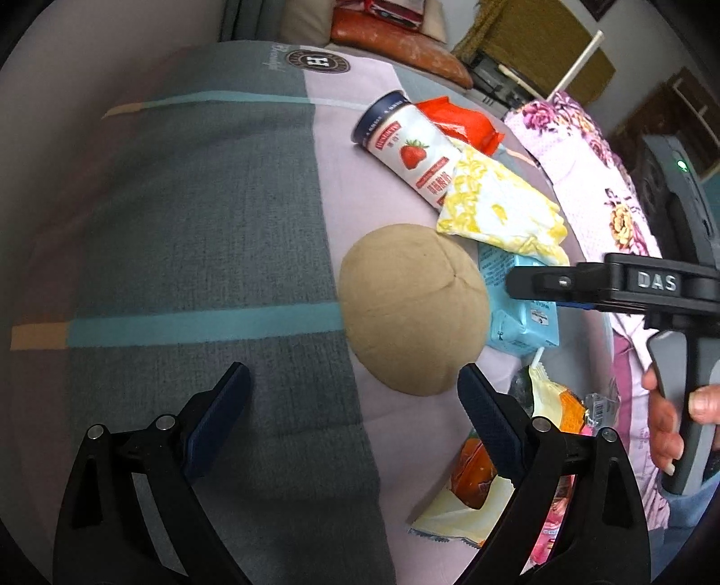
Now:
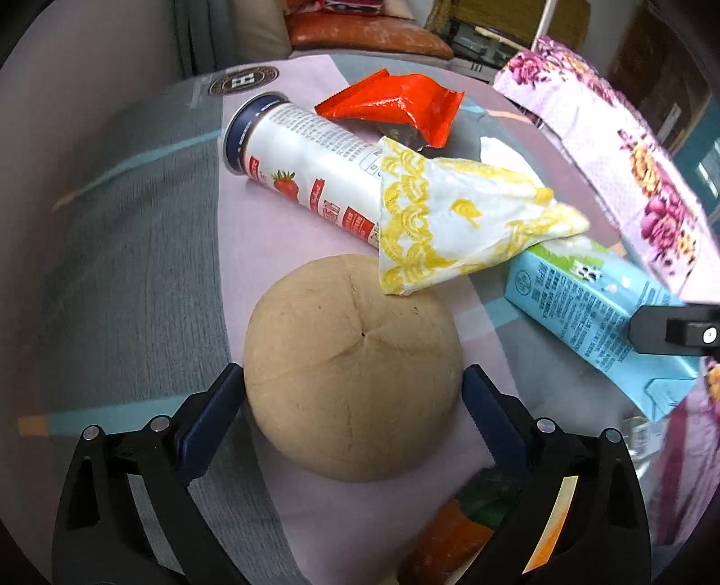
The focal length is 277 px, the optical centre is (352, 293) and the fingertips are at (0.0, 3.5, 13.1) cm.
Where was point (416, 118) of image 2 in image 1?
[473, 144]
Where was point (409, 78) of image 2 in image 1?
[470, 112]
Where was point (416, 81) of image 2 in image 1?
[475, 117]
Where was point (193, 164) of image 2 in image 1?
[289, 117]
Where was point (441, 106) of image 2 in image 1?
[488, 141]
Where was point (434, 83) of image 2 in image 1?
[489, 123]
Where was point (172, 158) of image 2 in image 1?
[264, 106]
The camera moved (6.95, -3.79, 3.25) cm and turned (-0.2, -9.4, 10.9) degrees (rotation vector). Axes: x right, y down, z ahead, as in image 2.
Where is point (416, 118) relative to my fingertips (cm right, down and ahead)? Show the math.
Same point in image 1: (473, 144)
Lens distortion: too large to triangulate
Depth by eye ≈ 15.3 cm
Right of the camera ≈ 4.3 cm
Down from the camera ≈ -11.5 cm
Offset = (right, down, depth) - fingertips = (4.3, -11.5, 15.3) - (0.0, 3.5, 13.1) = (4.3, -15.0, 2.2) cm
Between the fingers? no
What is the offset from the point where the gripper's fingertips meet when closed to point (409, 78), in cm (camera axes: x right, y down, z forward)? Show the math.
Same point in image 1: (470, 112)
Lens distortion: too large to triangulate
Depth by eye ≈ 15.1 cm
Right of the camera ≈ 4.1 cm
Down from the camera ≈ -15.4 cm
Offset = (right, down, depth) - fingertips = (4.1, -15.4, 15.1) - (0.0, 3.5, 13.1) = (4.1, -18.9, 2.0) cm
Between the fingers? no
